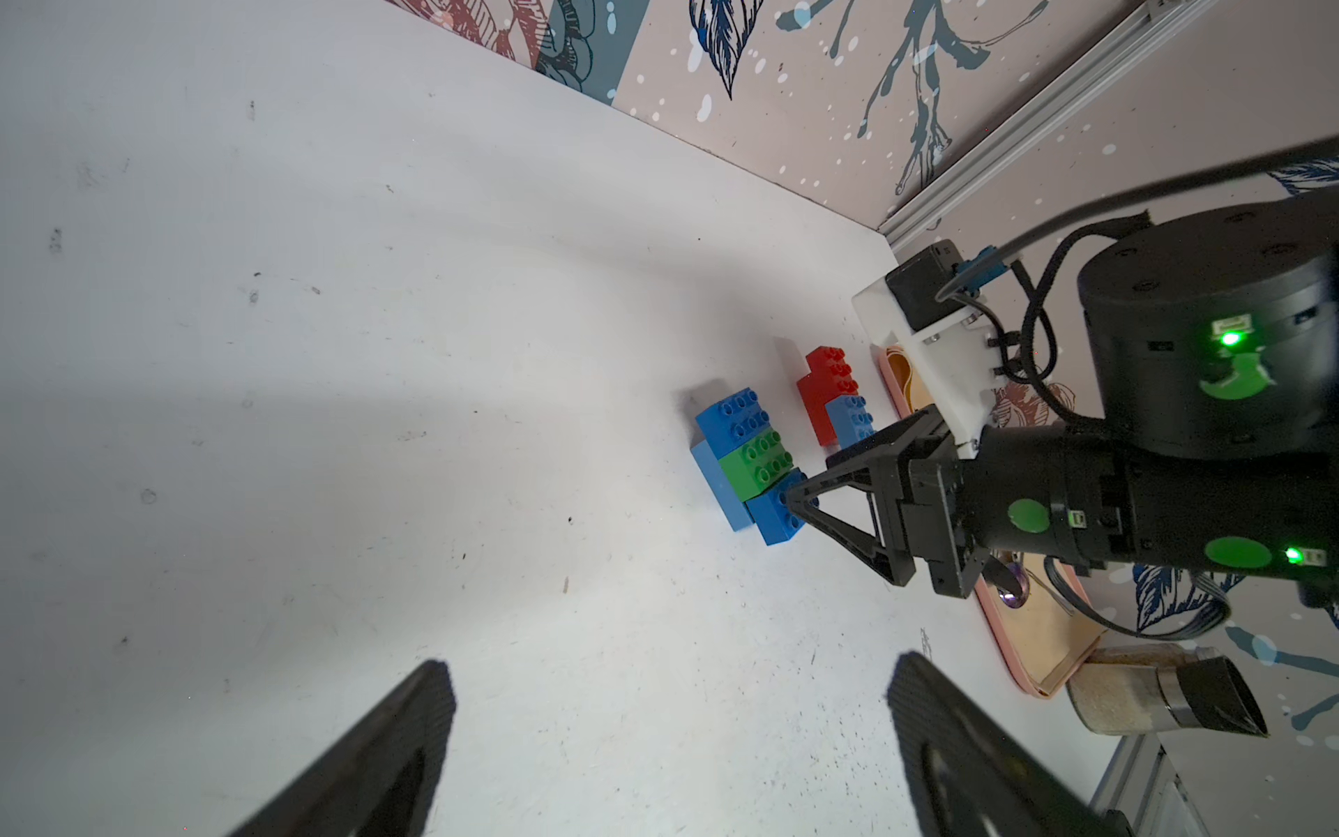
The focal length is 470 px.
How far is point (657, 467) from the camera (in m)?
0.318
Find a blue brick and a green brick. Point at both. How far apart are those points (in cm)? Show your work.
Blue brick: at (732, 420), depth ≈ 32.4 cm
Green brick: at (760, 463), depth ≈ 31.9 cm
Offset in the image plane ≈ 3.3 cm
Depth offset = 32.4 − 31.9 = 0.5 cm
Distance = √(offset in the image plane² + depth offset²) = √(3.3² + 0.5²) = 3.3 cm
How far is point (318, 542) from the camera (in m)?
0.198
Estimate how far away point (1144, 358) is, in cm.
16.2
